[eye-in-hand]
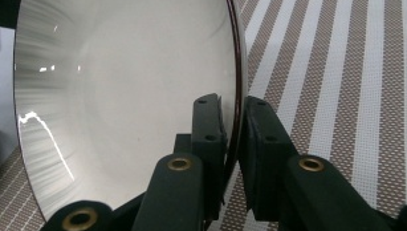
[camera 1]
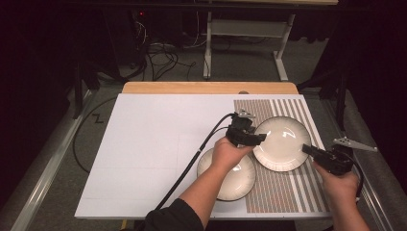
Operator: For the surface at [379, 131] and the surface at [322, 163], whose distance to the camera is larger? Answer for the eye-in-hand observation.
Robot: the surface at [379, 131]
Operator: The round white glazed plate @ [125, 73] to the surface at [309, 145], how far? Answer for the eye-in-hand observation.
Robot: 0.111 m
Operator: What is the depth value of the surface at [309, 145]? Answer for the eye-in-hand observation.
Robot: 0.155 m
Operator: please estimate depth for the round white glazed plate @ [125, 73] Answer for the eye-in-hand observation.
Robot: 0.167 m
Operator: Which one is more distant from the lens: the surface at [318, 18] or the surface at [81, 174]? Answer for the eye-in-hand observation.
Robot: the surface at [318, 18]
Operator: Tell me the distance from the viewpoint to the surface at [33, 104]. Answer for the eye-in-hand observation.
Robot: 0.186 m
